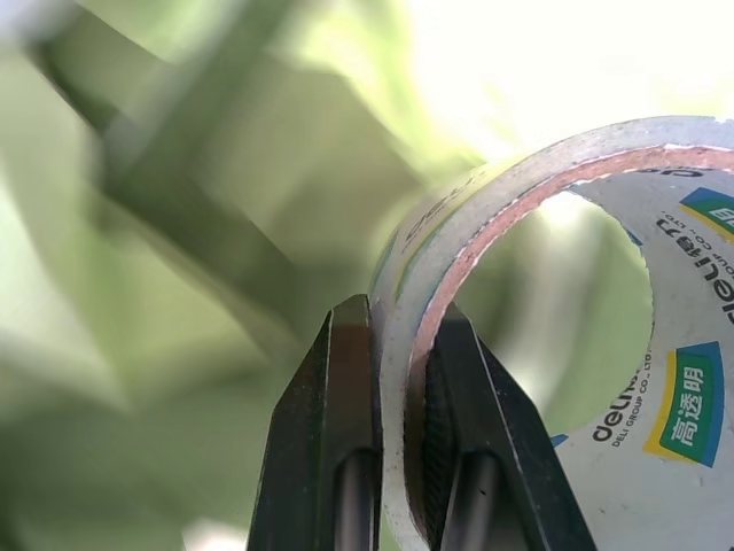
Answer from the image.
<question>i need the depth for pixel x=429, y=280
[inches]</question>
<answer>Roughly 2.7in</answer>
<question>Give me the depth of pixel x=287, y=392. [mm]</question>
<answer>Roughly 66mm</answer>
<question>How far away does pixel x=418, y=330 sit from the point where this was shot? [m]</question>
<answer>Roughly 0.069m</answer>
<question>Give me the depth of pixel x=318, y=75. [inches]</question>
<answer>Roughly 5.7in</answer>
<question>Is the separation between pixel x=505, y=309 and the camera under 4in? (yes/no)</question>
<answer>No</answer>
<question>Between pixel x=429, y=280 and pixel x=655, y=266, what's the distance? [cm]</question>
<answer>Roughly 8.3cm</answer>
